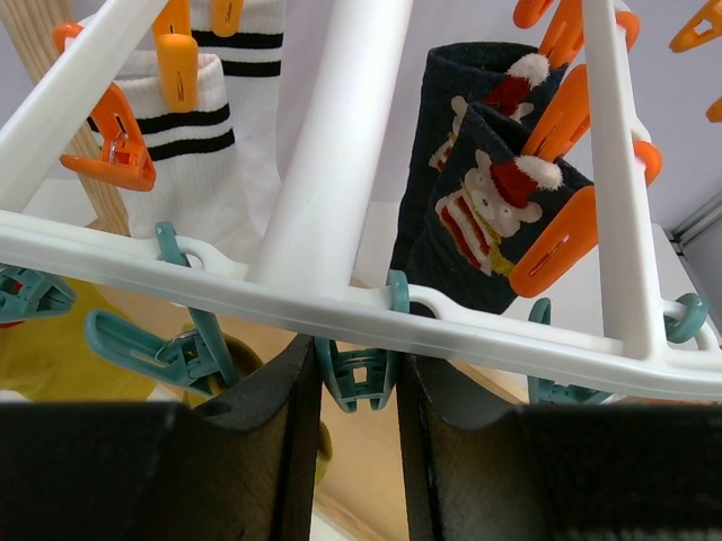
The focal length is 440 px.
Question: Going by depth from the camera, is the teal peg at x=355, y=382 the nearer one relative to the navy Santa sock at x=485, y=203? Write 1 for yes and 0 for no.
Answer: 1

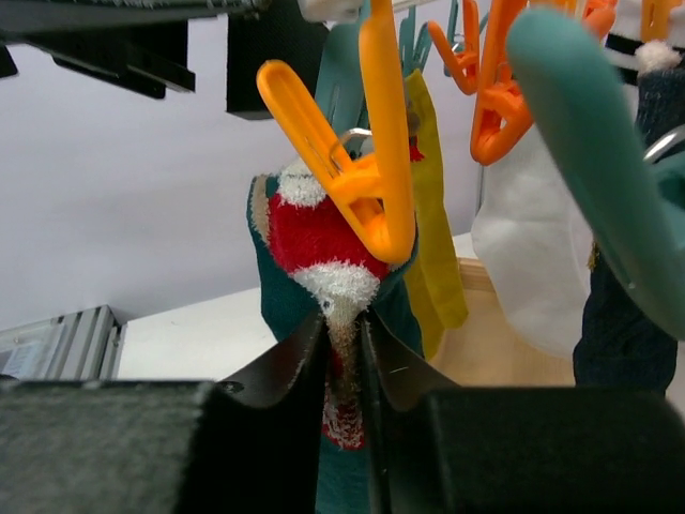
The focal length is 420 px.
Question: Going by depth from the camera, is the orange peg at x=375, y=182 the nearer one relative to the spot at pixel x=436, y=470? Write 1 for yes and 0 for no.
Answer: 0

